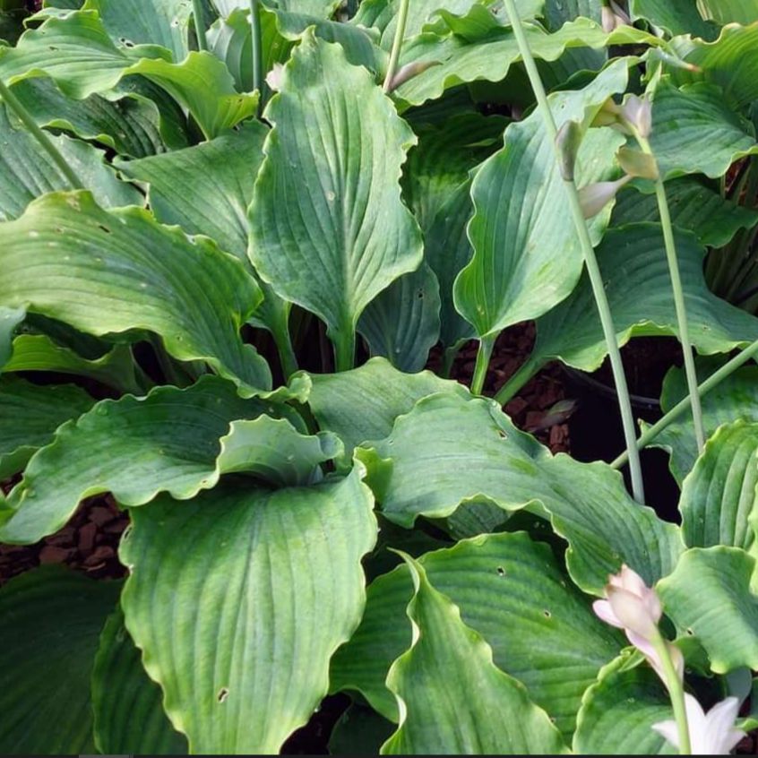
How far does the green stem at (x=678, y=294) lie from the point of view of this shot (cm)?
101.8
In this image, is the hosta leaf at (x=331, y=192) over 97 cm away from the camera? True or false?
True.
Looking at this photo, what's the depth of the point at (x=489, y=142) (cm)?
143.2
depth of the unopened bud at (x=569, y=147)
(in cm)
94.8
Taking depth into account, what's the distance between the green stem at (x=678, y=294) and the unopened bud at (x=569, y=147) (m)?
0.139
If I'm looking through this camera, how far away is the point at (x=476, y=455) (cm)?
107.8
